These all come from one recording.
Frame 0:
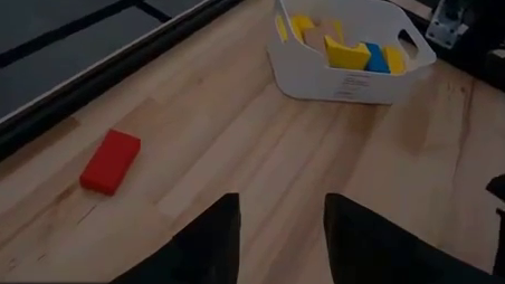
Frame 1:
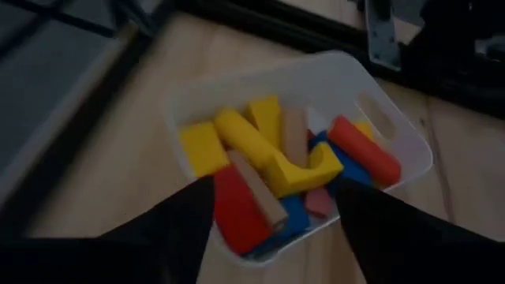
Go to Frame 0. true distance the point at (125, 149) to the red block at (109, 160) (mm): 18
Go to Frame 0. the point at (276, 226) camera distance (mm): 343
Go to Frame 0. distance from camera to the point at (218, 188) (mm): 355
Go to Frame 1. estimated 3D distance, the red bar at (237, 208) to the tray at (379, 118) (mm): 172
